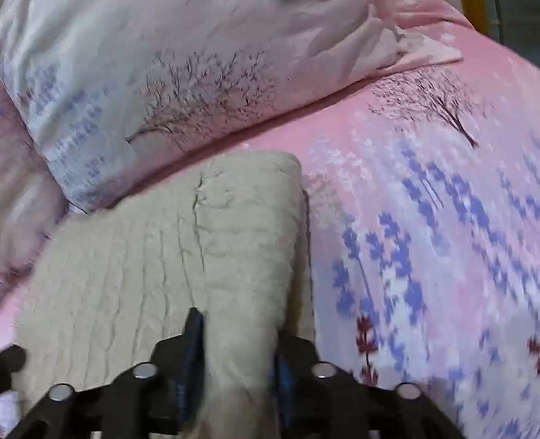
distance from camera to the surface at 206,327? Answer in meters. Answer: 0.102m
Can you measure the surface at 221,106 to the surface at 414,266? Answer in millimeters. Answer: 189mm
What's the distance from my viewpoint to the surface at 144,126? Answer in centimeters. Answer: 22.9cm
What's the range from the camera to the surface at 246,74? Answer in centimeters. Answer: 20.7cm
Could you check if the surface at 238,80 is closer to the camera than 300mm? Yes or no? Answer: yes
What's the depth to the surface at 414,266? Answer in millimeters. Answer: 131mm
